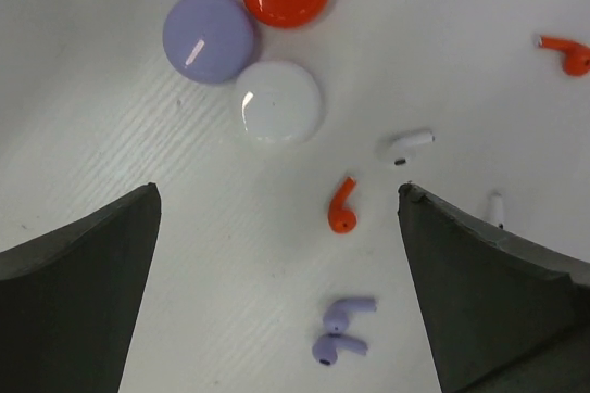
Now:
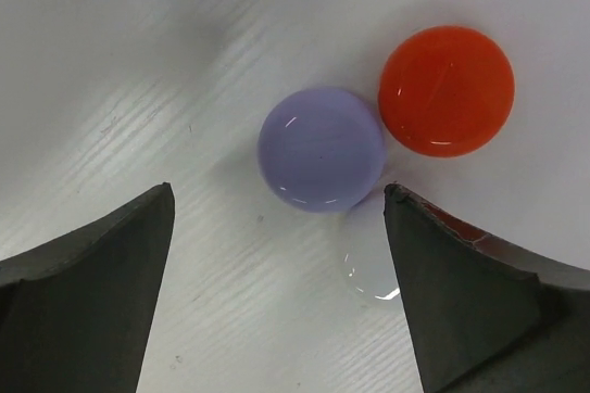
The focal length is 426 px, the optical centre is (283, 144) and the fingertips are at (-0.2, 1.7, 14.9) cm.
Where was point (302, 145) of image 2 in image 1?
[190, 32]
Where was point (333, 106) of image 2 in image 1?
[208, 3]
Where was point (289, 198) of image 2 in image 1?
[191, 73]
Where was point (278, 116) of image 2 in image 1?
[171, 16]
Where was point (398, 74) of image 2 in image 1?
out of view
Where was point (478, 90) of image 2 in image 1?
out of view
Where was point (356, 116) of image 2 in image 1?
[225, 6]
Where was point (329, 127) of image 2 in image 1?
[207, 17]
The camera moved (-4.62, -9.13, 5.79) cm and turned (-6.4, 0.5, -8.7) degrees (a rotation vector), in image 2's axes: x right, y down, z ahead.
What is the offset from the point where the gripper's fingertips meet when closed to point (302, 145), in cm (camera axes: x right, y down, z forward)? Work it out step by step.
Match in image 1: (190, 32)
Lens distortion: small
With the camera's turn undone = (190, 32) rotated by (6.4, -0.5, 8.7) degrees = (205, -35)
Disparity in y = -35 - 145 = -180 px
Pixels from centre = -35 - 144 = -179 px
Depth = (focal length × move down - pixels from centre × move ahead) / disparity = (426 × (-9.13) - (-179) × 5.79) / (-180) = (-3889.38 - (-1036.41)) / (-180) = -2852.97 / (-180) = 15.8 cm
Right of the camera = (x - centre x) × depth / focal length = (302 - 283) × 15.8 / 426 = 0.7 cm
Down from the camera = (y - centre y) × depth / focal length = (145 - 144) × 15.8 / 426 = 0.0 cm
From the fingertips = (right, down, depth) - fingertips = (0.7, 0.0, 15.8) - (-0.2, 1.7, 14.9) = (0.9, -1.7, 0.9) cm
Would the fingertips close on that exact spot? no
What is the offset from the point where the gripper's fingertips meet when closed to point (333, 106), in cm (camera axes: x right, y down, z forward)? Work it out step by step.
Match in image 1: (208, 3)
Lens distortion: small
With the camera's turn undone = (208, 3) rotated by (6.4, -0.5, 8.7) degrees = (228, -63)
Disparity in y = -63 - 106 = -169 px
Pixels from centre = -63 - 144 = -207 px
Depth = (focal length × move down - pixels from centre × move ahead) / disparity = (426 × (-9.13) - (-207) × 5.79) / (-169) = (-3889.38 - (-1198.53)) / (-169) = -2690.85 / (-169) = 15.9 cm
Right of the camera = (x - centre x) × depth / focal length = (333 - 283) × 15.9 / 426 = 1.9 cm
Down from the camera = (y - centre y) × depth / focal length = (106 - 144) × 15.9 / 426 = -1.4 cm
From the fingertips = (right, down, depth) - fingertips = (1.9, -1.4, 15.9) - (-0.2, 1.7, 14.9) = (2.1, -3.1, 1.0) cm
Would the fingertips close on that exact spot? no
